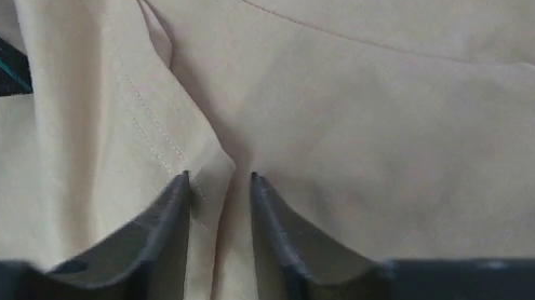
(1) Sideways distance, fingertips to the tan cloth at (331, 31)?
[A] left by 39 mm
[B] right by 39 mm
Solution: B
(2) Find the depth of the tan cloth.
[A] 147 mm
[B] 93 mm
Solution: A
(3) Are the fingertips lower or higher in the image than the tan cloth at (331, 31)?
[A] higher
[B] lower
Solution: B
